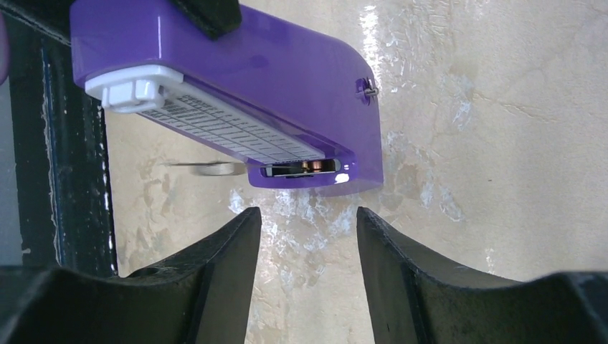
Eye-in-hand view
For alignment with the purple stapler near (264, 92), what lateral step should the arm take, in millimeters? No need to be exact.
15 mm to the left.
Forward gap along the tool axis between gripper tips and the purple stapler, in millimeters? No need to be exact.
23 mm.
